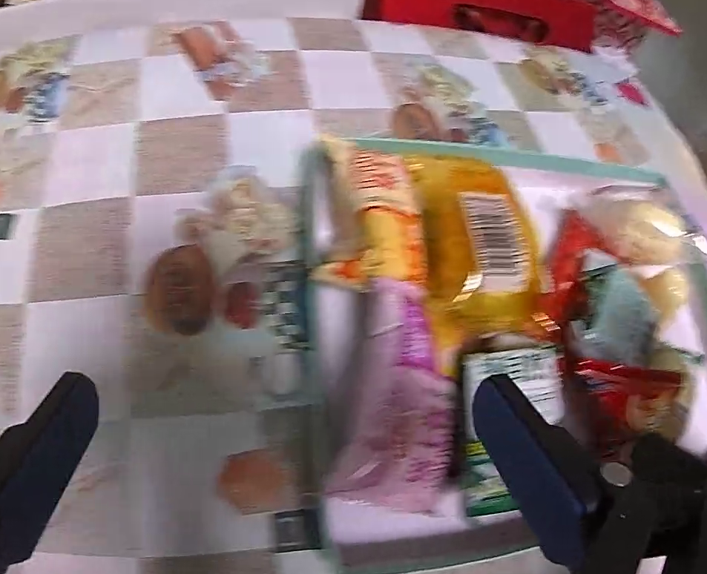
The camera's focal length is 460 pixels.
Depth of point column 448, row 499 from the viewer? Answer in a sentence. It's roughly 8.0 inches from the lens.
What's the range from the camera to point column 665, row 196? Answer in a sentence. The camera is 12.2 inches from point column 665, row 196.
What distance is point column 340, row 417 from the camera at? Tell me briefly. 8.4 inches or so.
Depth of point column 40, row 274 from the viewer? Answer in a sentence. It's 8.3 inches away.
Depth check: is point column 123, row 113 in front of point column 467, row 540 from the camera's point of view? No.
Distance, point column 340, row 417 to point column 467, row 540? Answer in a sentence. I get 3.6 inches.
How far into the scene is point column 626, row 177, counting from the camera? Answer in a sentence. Point column 626, row 177 sits about 12.3 inches away.
